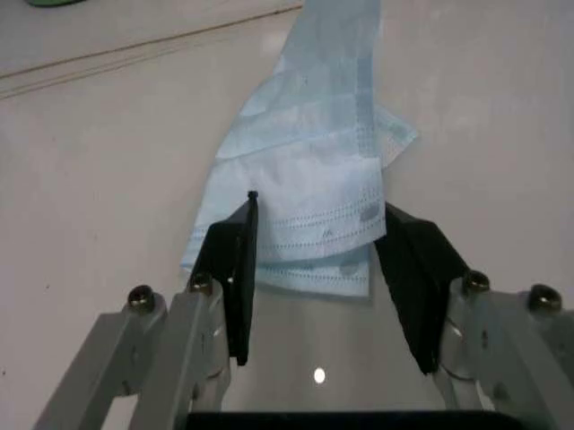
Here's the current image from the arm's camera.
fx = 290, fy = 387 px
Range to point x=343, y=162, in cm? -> Its depth is about 14.2 cm.
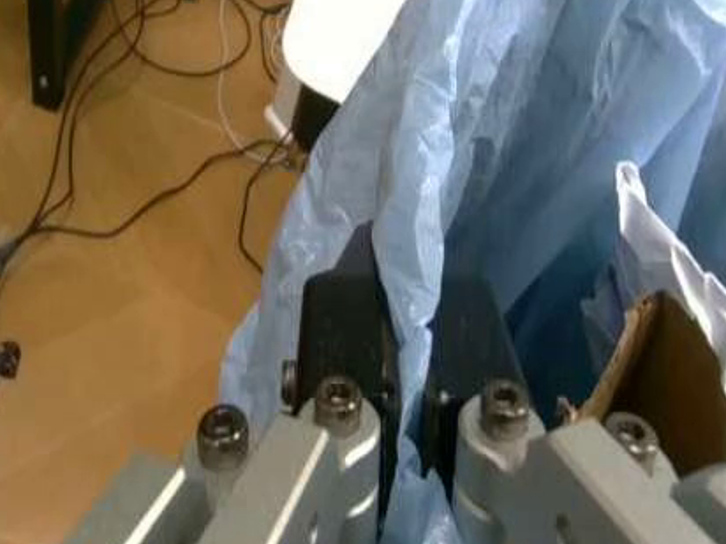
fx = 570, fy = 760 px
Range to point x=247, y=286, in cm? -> Its depth is about 116.5 cm.
